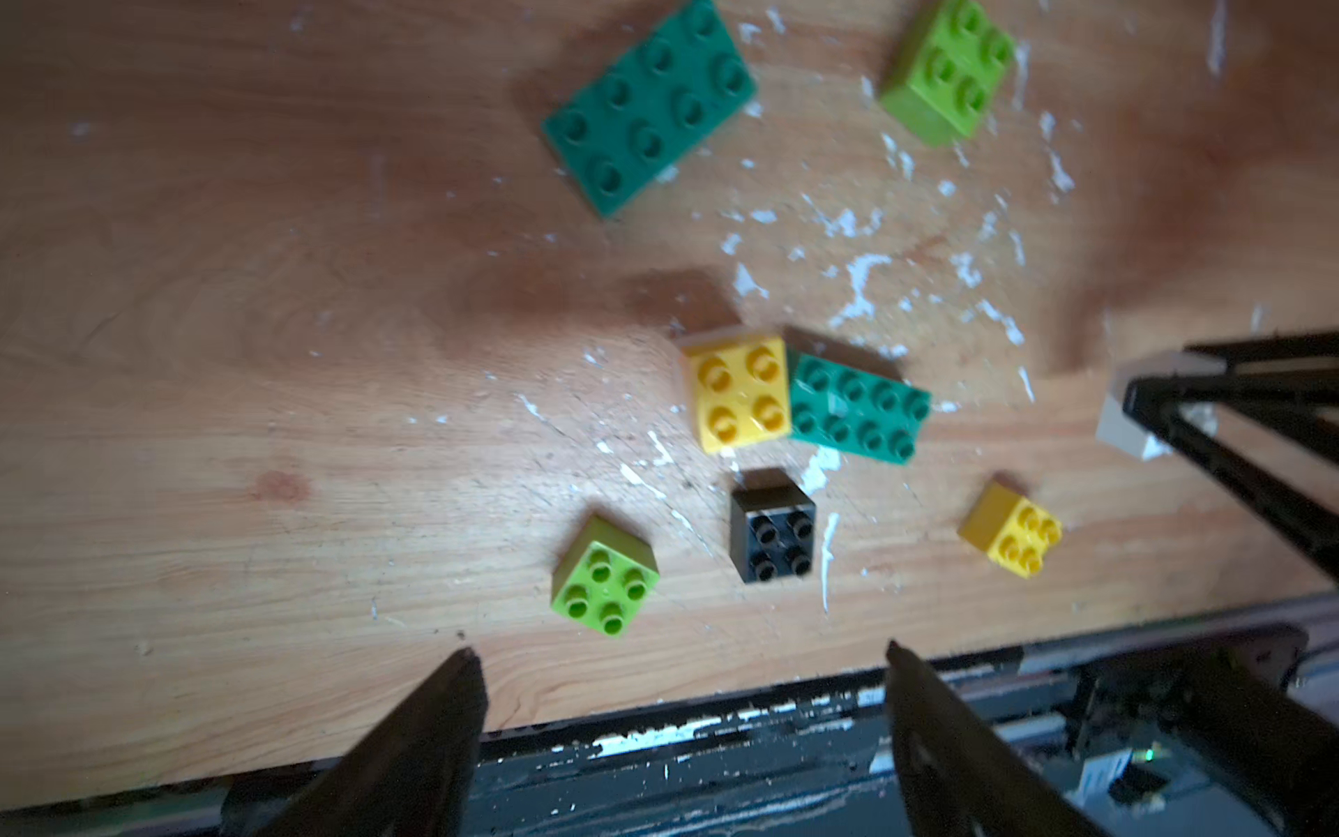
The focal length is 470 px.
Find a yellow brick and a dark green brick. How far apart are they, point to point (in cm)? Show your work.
Yellow brick: pixel (734, 390), depth ≈ 15.2 cm
Dark green brick: pixel (858, 418), depth ≈ 19.1 cm
Gap across the image ≈ 5.6 cm
Depth gap = 19.1 - 15.2 = 3.9 cm
Straight-line distance = sqrt(gap across the image^2 + depth gap^2) = sqrt(5.6^2 + 3.9^2) = 6.8 cm
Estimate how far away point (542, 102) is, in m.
0.155
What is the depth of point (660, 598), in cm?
21.4
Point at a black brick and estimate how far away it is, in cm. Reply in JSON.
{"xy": [773, 525], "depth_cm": 19.1}
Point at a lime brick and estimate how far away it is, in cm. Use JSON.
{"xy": [604, 577], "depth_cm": 18.0}
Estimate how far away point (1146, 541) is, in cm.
27.9
